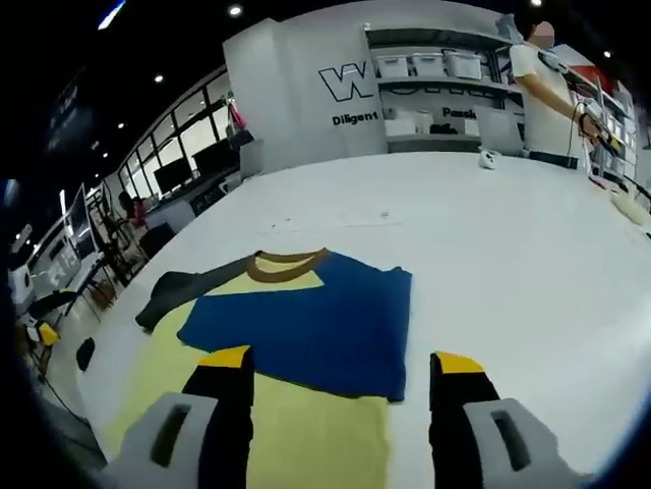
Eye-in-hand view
[INFO] the point at [425, 236]–the point at [304, 79] distance (inches): 102.4
[INFO] the point at [304, 79] z-depth (inches): 73.2
[INFO] the point at [403, 296] z distance from camera (inches): 8.3
[INFO] true distance the point at [303, 254] to the point at [333, 212] (inches): 5.6
[INFO] farther object (the point at [303, 254] | the point at [411, 376]): point at [303, 254]
[INFO] the point at [333, 212] z distance from camera (inches): 17.0
[INFO] depth at the point at [390, 301] (inches): 8.3
[INFO] the point at [390, 301] to the point at [411, 376] dist (inches): 3.2
